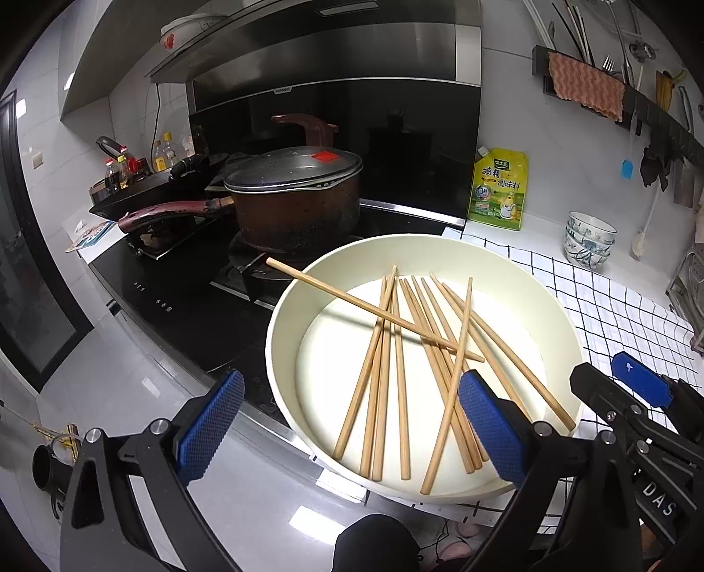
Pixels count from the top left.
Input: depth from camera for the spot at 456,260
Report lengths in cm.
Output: 32.2
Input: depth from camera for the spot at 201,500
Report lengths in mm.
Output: 690
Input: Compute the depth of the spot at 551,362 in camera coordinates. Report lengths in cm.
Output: 21.9
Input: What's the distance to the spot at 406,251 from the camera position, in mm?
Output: 329
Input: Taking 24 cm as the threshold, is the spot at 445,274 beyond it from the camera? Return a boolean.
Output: true
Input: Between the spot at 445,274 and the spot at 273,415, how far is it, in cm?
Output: 26.4
